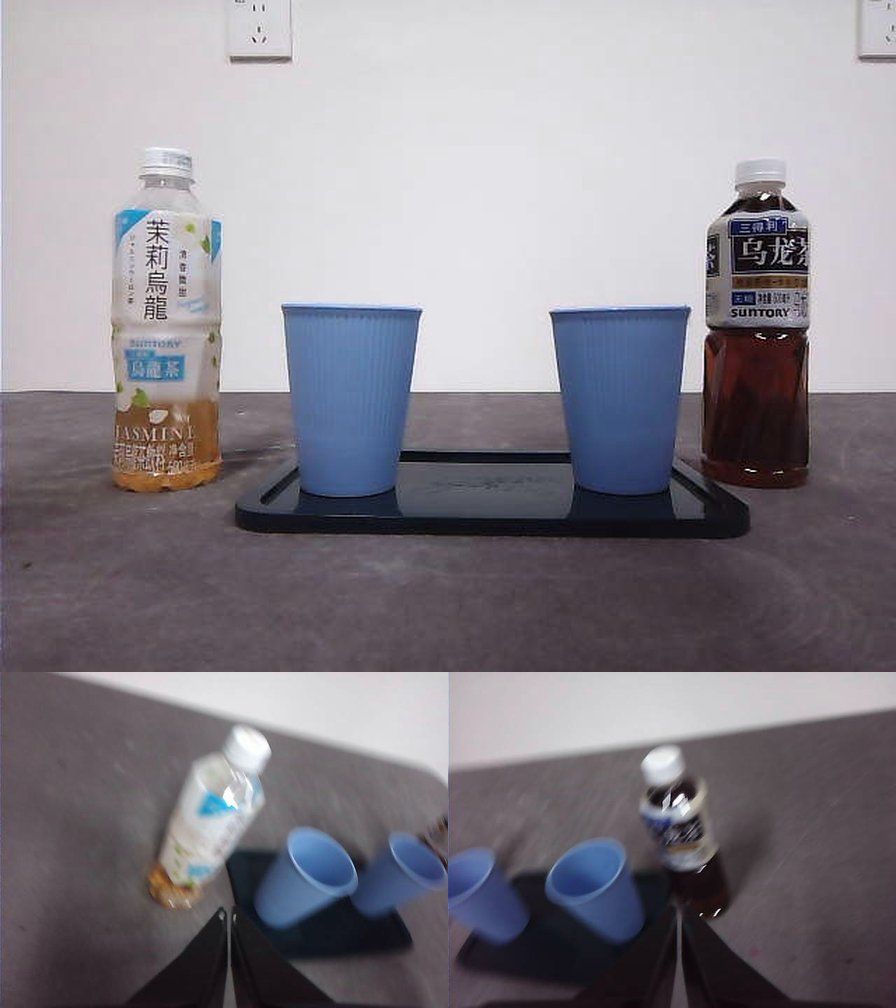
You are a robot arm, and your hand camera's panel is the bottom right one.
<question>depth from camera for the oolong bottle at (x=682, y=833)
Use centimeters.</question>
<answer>26 cm</answer>
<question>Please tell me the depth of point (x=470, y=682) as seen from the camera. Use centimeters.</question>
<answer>71 cm</answer>
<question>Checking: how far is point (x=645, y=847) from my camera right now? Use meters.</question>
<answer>0.49 m</answer>
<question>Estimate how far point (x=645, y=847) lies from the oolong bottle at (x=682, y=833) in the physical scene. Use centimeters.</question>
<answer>24 cm</answer>
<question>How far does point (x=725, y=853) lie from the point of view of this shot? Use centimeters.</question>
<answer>44 cm</answer>
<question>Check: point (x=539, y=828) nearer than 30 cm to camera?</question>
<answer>no</answer>
